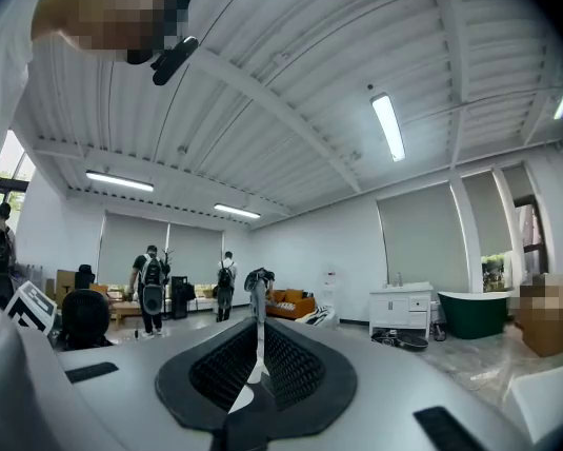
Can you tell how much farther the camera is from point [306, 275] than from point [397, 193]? roughly 2.8 ft
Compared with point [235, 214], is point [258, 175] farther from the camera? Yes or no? no
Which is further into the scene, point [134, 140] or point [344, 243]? point [344, 243]
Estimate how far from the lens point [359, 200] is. roughly 10.9 ft
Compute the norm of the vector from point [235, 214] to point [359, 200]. roughly 10.6 ft
